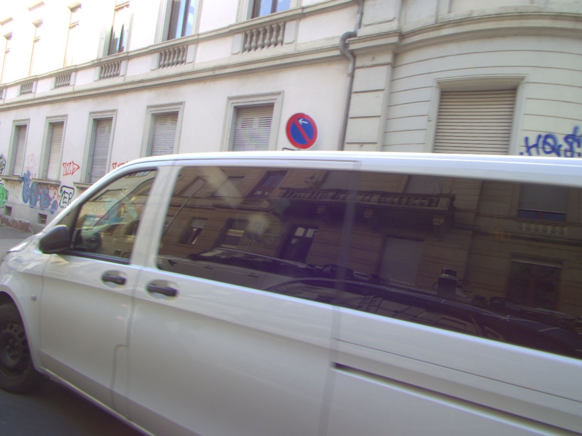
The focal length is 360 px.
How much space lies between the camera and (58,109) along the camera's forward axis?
38.6ft

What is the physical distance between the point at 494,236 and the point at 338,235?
534 mm

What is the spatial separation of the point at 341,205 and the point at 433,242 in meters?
0.39

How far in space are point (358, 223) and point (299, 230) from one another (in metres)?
0.26

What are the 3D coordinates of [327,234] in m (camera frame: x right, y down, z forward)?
(0.15, 0.06, 1.46)

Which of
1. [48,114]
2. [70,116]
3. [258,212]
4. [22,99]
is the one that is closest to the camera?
[258,212]

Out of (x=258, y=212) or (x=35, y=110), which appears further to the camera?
(x=35, y=110)

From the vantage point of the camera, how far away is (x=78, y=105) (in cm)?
1109

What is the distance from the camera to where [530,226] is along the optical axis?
1.13m

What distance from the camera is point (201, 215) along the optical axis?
1.78 m

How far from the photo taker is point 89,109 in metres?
10.7

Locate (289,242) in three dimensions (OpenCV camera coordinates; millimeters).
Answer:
(-8, 103, 1580)

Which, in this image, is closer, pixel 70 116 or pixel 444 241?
pixel 444 241

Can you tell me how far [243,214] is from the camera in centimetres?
166

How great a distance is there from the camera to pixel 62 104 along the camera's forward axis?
11.7 metres

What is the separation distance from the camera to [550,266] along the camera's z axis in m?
1.06

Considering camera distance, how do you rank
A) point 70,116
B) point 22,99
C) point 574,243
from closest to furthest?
point 574,243 → point 70,116 → point 22,99

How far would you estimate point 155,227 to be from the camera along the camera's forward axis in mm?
2037

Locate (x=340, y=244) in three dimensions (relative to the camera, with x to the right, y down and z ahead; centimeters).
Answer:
(20, 10, 141)

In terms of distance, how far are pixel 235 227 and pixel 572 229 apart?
1.28 meters

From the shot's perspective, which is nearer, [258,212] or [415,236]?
[415,236]

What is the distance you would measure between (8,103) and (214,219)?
55.1 feet

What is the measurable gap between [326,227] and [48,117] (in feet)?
45.3
